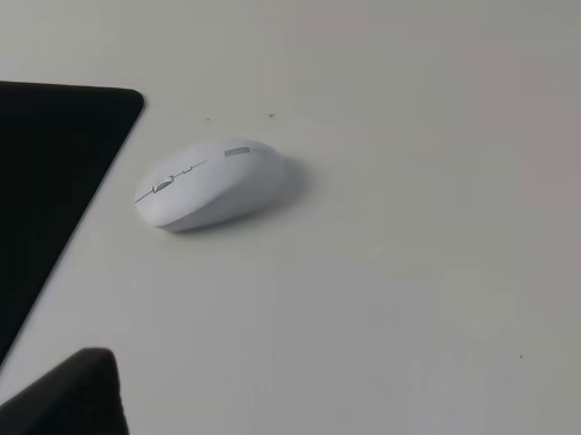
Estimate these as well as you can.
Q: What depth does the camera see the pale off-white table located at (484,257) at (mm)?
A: 451mm
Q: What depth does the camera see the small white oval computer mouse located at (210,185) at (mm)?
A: 466mm
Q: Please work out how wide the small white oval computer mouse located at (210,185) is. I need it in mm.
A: 59mm
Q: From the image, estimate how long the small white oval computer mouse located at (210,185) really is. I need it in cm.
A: 10.6cm
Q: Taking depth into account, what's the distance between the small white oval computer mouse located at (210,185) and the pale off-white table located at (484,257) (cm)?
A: 18.6cm
